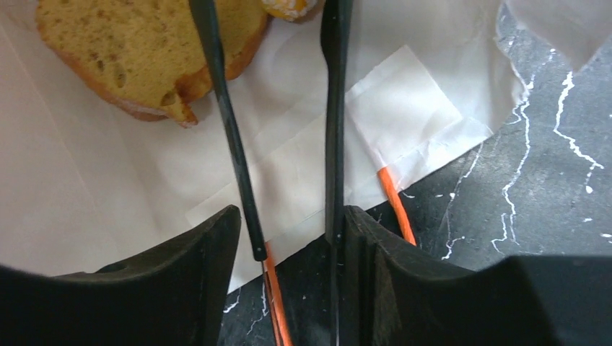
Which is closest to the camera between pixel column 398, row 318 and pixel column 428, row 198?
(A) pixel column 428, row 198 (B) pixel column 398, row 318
(B)
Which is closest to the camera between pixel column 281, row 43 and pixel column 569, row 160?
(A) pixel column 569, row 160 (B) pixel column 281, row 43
(A)
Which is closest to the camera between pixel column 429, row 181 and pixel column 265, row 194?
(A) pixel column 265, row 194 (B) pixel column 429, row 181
(B)
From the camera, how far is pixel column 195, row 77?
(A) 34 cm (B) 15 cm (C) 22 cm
(B)
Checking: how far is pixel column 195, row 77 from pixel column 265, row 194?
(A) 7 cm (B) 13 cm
(A)
